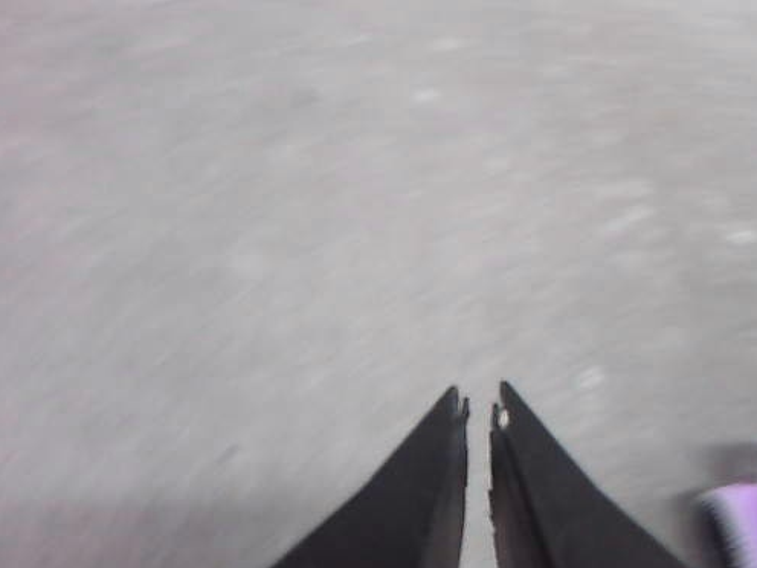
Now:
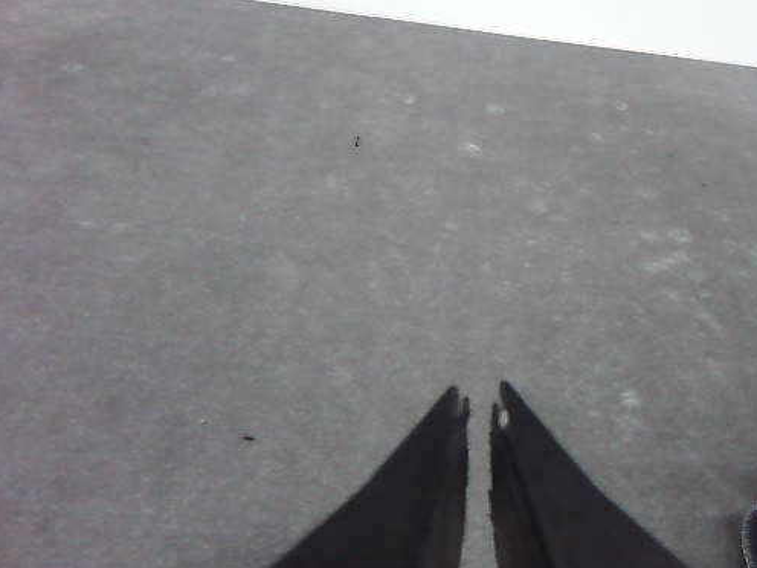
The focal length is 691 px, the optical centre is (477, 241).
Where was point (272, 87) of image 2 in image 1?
[210, 33]
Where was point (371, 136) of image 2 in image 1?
[321, 90]
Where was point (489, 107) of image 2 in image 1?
[442, 42]
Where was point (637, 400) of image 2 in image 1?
[600, 378]
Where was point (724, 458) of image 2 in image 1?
[681, 432]
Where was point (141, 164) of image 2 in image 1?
[80, 144]
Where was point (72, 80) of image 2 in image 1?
out of view
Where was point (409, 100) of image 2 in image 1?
[357, 39]
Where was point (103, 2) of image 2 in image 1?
out of view
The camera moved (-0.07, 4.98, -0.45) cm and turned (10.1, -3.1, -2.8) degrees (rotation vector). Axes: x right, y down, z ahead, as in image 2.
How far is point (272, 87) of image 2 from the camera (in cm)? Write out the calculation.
Same point in image 1: (210, 33)
Lens distortion: small
With the camera's turn undone = (210, 33) rotated by (-10.1, 3.1, 2.8) degrees = (268, 152)
Disparity in y = 152 − 87 = 65 px
Pixels from centre = 152 − 241 = -89 px
Depth = (focal length × move down − pixels from centre × move ahead) / disparity = (691 × 4.98 − (-89) × (-0.45)) / 65 = (3441.18 − 40.05) / 65 = 3401.13 / 65 = 52.3 cm
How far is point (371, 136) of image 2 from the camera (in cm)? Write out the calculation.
Same point in image 1: (321, 90)
Lens distortion: small
With the camera's turn undone = (321, 90) rotated by (-10.1, 3.1, 2.8) degrees = (367, 209)
Disparity in y = 209 − 136 = 73 px
Pixels from centre = 209 − 241 = -32 px
Depth = (focal length × move down − pixels from centre × move ahead) / disparity = (691 × 4.98 − (-32) × (-0.45)) / 73 = (3441.18 − 14.4) / 73 = 3426.78 / 73 = 46.9 cm
